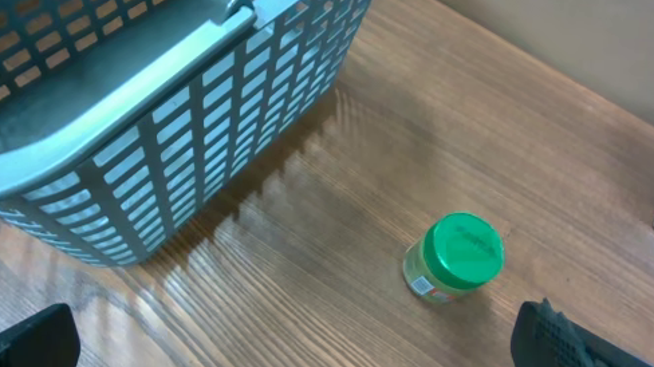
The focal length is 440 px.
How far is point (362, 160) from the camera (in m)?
0.51
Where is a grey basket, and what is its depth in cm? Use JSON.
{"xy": [98, 60], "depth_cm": 51.0}
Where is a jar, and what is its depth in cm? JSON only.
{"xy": [454, 259], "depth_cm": 37.5}
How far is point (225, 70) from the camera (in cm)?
25.4
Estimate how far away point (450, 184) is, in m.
0.51
